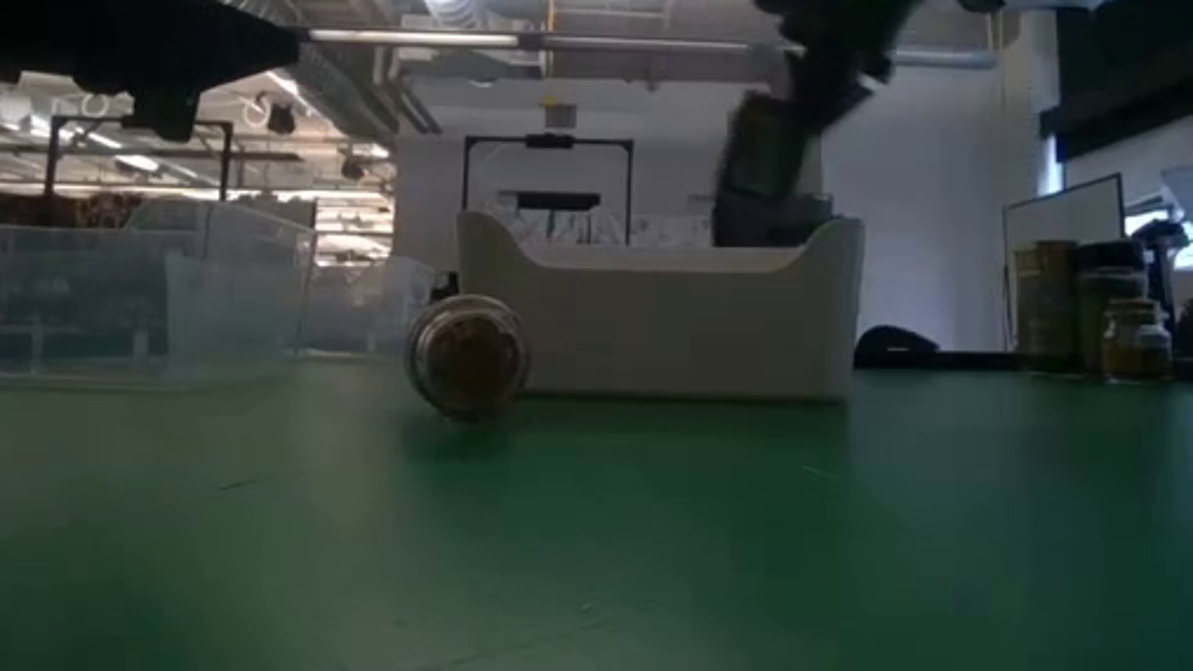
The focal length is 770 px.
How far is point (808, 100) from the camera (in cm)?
55.3
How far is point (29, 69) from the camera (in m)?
0.372
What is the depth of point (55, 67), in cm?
36.7
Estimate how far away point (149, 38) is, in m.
0.360
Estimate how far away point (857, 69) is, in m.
0.477
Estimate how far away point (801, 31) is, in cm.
48.4
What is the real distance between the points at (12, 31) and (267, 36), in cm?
10.8
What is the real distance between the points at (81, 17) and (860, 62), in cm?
41.5
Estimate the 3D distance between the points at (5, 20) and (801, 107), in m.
0.461
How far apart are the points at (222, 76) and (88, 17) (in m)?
0.060
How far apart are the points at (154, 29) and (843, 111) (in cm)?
45.2
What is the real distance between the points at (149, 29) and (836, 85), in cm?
41.4
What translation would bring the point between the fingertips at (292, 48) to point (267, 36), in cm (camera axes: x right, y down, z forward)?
-0.9, -0.3, -1.0
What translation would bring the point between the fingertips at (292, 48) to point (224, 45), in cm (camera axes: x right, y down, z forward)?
-2.5, 0.4, -2.0
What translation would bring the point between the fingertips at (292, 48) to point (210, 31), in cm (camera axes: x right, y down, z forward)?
-3.1, -0.3, -2.1
